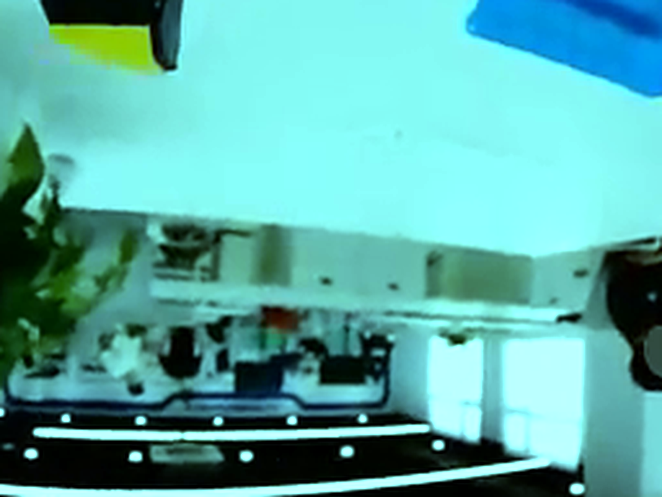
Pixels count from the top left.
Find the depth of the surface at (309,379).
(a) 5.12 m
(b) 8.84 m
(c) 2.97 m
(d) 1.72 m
a

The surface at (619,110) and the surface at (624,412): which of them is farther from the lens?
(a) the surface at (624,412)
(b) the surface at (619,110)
a

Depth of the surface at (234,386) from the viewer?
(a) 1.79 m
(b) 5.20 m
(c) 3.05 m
b

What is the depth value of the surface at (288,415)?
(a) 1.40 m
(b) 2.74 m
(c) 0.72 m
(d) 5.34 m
d

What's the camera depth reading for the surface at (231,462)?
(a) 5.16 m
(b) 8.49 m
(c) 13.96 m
a

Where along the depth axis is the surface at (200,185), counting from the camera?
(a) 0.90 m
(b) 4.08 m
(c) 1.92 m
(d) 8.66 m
a

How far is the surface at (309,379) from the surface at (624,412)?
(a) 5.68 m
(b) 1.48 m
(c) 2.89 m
c

